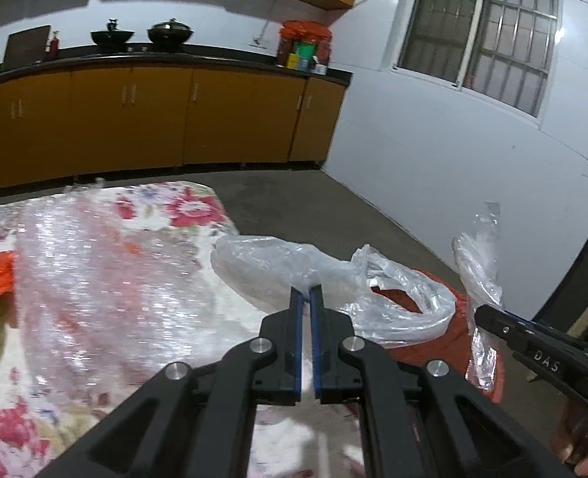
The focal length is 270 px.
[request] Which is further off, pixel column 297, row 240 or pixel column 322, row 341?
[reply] Pixel column 297, row 240
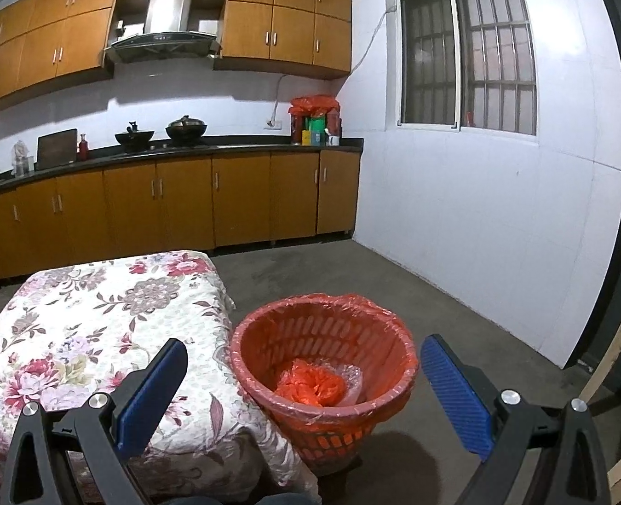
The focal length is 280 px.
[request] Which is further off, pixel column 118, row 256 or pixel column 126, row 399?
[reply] Pixel column 118, row 256
